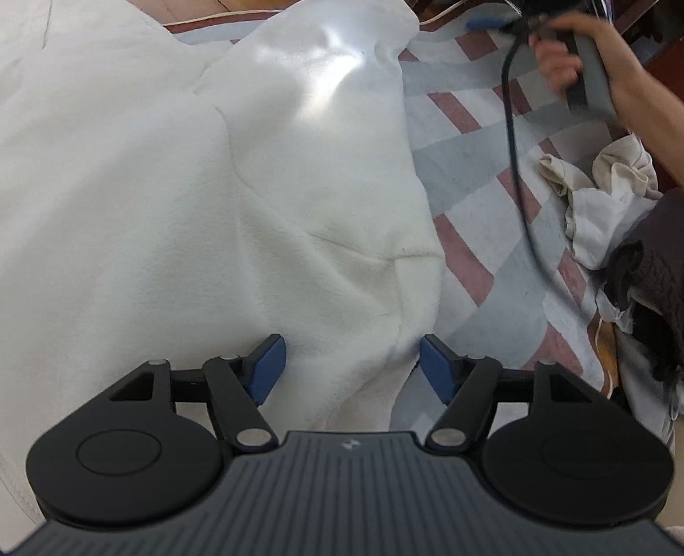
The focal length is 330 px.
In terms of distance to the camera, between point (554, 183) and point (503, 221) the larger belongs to point (554, 183).
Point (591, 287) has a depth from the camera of 39.9 centimetres.
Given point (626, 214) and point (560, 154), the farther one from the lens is point (560, 154).
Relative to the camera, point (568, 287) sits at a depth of 36.4 centimetres.
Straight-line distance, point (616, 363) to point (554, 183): 31.9 centimetres.
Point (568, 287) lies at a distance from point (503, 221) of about 13.8 centimetres.
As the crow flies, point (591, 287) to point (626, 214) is 12.9 centimetres.
